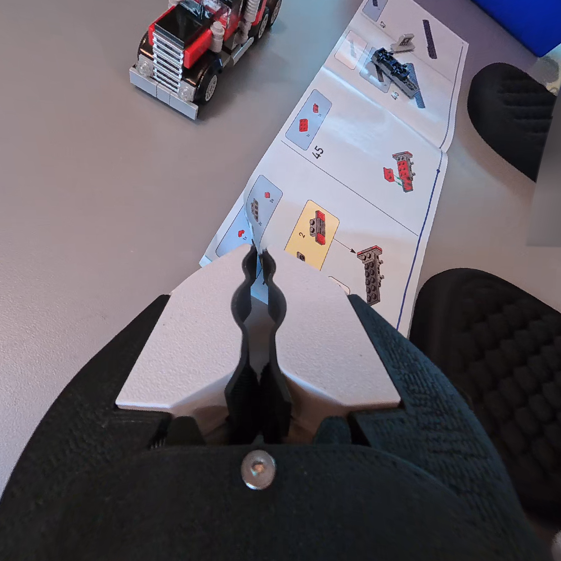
camera to the small black lego assembly seen at [393, 66] distance pls
Answer in centimeters.
Answer: Roughly 24.7 centimeters.
What's the distance from my viewpoint to the instruction booklet seen at [357, 164], in centimeters?
Answer: Roughly 20.8 centimeters.
depth check: the spot at pixel [295, 11] vs the spot at pixel [105, 57], which is farther
Answer: The spot at pixel [295, 11].
What's the depth of the spot at pixel [10, 308] in this frame, in centimeters?
Answer: Roughly 10.8 centimeters.
